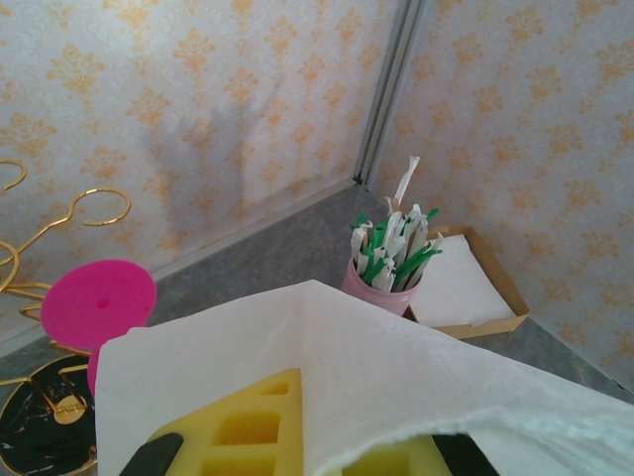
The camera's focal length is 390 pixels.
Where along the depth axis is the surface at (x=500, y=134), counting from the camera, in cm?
69.0
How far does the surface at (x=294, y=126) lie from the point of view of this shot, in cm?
71.9
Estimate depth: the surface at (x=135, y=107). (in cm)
49.4
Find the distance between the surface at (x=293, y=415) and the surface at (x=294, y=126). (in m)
0.694
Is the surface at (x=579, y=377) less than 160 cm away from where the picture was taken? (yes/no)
Yes.
